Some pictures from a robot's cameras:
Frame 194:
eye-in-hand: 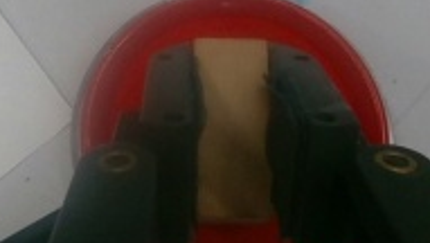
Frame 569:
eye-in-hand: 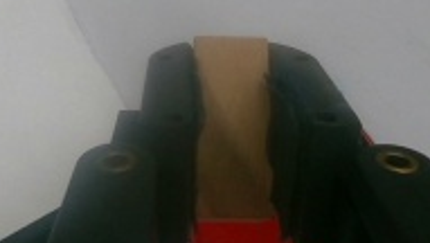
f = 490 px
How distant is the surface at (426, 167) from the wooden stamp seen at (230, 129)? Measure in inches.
1.5 inches

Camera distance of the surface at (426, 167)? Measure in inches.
2.9 inches

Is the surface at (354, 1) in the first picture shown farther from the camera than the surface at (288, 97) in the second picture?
yes

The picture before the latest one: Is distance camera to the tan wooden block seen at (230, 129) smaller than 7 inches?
yes

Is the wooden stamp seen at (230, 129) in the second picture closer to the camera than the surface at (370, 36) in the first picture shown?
yes

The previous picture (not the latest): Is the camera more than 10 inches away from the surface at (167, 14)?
no

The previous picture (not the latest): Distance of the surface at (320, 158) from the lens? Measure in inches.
3.1 inches

